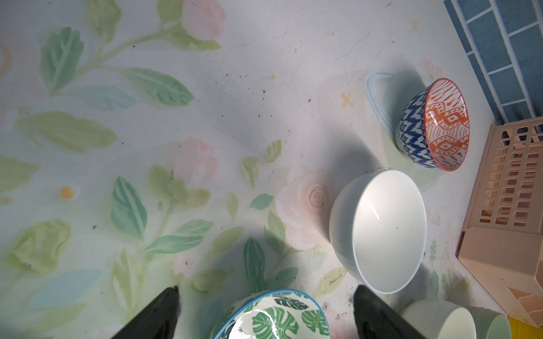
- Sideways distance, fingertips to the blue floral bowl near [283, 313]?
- Right 19 millimeters
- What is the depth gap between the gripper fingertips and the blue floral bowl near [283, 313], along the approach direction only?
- 56 millimeters
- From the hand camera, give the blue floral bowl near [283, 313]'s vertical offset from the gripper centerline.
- Down 116 millimeters
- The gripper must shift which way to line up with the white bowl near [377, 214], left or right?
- Right
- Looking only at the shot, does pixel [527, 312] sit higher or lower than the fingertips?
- Lower
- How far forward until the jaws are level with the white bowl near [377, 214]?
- 142 millimeters
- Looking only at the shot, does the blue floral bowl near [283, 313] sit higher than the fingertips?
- No
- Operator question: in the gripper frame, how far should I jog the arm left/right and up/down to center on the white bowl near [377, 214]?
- Right 148 millimeters, down 63 millimeters
